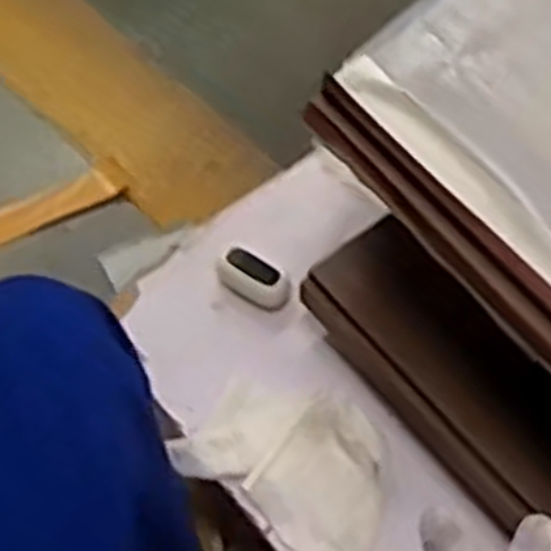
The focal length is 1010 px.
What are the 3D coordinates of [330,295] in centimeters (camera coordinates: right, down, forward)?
(4.8, 1.7, 89.1)

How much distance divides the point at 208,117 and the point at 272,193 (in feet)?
1.103

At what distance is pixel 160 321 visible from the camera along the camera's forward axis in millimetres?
968

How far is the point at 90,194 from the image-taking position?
4.099 feet

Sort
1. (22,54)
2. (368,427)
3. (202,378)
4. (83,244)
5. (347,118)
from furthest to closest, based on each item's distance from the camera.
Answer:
(22,54) > (83,244) > (202,378) > (368,427) > (347,118)

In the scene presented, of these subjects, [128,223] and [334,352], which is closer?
[334,352]

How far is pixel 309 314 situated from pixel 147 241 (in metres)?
0.314

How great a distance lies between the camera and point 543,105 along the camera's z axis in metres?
0.733

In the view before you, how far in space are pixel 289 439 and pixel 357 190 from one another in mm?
250

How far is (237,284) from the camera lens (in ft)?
3.134

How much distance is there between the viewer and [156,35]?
5.441ft

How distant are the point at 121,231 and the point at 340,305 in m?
0.436

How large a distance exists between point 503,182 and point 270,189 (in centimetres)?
35.4

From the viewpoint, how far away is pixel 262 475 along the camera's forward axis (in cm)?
85.7

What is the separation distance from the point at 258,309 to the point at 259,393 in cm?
8.4

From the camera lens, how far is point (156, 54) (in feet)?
5.434

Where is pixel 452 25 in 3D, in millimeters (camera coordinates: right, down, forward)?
(135, -191, 766)

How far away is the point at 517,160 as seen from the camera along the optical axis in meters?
0.713

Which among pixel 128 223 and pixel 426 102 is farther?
pixel 128 223

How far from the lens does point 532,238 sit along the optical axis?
67.0 cm

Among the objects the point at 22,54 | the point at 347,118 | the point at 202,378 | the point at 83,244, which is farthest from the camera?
the point at 22,54

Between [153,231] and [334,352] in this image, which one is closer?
[334,352]

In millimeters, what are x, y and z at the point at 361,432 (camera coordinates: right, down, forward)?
(72, 132, 848)
